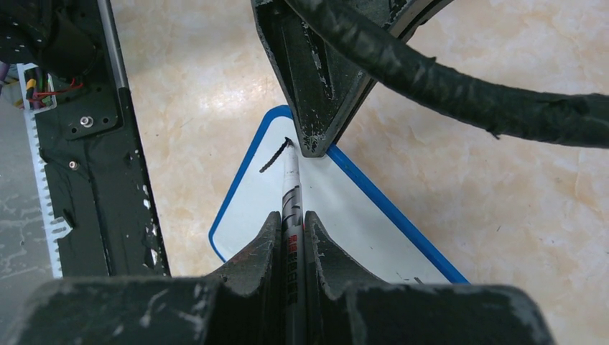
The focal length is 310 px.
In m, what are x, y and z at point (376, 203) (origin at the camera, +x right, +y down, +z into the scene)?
(0.039, 0.016, 0.167)

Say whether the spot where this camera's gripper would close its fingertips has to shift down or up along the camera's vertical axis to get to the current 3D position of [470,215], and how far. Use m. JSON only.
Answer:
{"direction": "down", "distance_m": 0.023}

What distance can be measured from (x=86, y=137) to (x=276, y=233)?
368mm

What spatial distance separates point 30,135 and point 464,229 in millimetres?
518

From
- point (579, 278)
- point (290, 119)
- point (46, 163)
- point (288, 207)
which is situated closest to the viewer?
point (288, 207)

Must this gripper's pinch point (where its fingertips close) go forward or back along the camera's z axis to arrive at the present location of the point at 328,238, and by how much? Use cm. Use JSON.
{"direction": "back", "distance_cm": 4.6}

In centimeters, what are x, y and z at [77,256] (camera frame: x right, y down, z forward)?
(-26.1, 9.4, 35.2)

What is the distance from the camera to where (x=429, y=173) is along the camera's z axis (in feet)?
1.117

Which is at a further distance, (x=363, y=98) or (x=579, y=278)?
(x=579, y=278)

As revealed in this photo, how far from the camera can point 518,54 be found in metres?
0.348

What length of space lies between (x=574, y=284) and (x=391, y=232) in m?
0.288

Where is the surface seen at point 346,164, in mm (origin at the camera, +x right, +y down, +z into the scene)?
(22, -6, 168)

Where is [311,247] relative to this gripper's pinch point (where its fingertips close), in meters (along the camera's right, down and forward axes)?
(0.006, 0.002, -0.052)

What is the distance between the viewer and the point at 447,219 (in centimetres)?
33.4

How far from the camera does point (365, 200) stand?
0.561 feet

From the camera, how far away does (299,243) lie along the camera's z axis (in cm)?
11.6

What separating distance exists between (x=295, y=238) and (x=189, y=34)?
1.156 ft

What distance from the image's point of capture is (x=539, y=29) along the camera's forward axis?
349 millimetres

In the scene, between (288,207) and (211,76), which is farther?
(211,76)

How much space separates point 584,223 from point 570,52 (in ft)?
0.624

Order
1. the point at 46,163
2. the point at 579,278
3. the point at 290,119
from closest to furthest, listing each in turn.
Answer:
1. the point at 290,119
2. the point at 579,278
3. the point at 46,163

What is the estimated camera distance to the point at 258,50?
1.212 feet

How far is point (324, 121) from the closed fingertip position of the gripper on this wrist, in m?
0.050

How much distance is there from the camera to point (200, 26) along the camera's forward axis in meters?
0.378

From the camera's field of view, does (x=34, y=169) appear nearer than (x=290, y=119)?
No

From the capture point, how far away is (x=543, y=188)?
331mm

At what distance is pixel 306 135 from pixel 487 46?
1.002 ft
